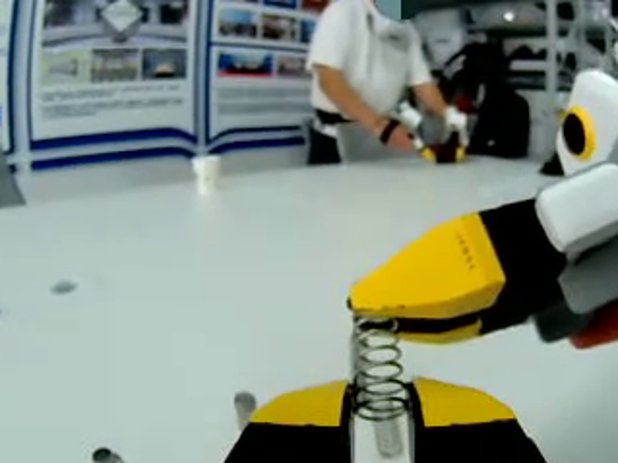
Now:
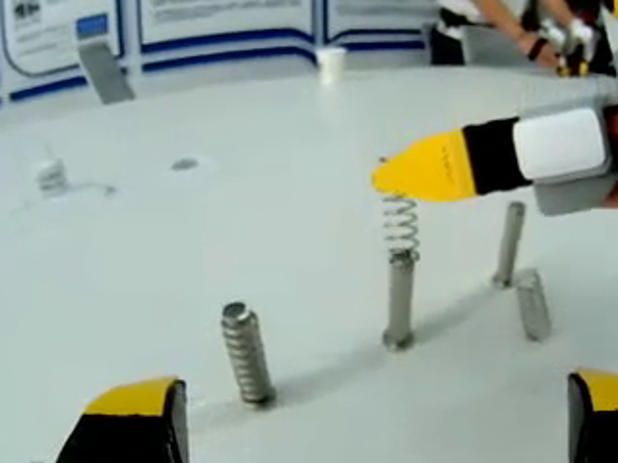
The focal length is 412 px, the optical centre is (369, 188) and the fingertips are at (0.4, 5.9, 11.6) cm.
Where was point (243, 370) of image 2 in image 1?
out of view
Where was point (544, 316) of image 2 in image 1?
[396, 435]
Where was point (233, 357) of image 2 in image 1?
out of view
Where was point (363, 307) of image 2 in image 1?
[223, 441]
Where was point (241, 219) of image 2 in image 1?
[113, 352]
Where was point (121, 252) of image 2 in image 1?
[8, 384]
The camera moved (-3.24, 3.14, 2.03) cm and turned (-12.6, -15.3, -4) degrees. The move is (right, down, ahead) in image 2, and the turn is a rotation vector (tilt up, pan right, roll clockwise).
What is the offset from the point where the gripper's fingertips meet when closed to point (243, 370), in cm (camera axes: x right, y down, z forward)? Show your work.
Match in image 1: out of view, so can't triangulate
Depth by eye ~ 15.9 cm
Right of the camera ~ -5.4 cm
Down from the camera ~ 7.9 cm
From the fingertips = (right, down, depth) - fingertips = (-5.4, 7.9, 15.9) - (0.4, 5.9, 11.6) = (-5.8, 2.0, 4.3) cm
Would the fingertips close on that exact spot? no
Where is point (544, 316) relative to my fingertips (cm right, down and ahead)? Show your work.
Match in image 1: (396, 435)
Lens distortion: too large to triangulate
Depth by eye ~ 22.0 cm
Right of the camera ~ 10.3 cm
Down from the camera ~ 7.6 cm
From the fingertips = (right, down, depth) - fingertips = (10.3, 7.6, 22.0) - (0.4, 5.9, 11.6) = (9.9, 1.7, 10.4) cm
Would the fingertips close on that exact spot? no
